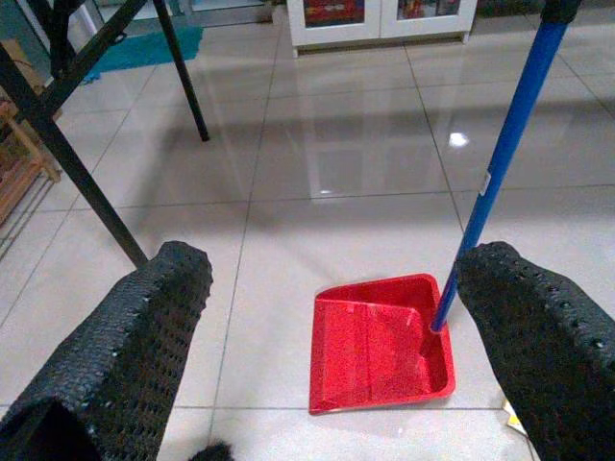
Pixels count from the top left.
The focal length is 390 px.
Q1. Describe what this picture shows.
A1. A red dustpan with a blue pole lies on a shiny tiled floor between two dark textured gripper fingers, with black legs and a white cabinet farther back.

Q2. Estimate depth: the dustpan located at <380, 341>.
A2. I'd say 81.1 centimetres.

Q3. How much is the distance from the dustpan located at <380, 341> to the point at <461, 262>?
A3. I'd say 75.4 centimetres.

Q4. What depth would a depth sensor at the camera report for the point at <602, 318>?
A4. I'd estimate 6.4 centimetres.

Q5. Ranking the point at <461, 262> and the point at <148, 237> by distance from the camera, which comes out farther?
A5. The point at <148, 237>.

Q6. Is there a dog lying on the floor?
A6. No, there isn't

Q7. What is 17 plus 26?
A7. 43

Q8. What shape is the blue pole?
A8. Long, thin and straight

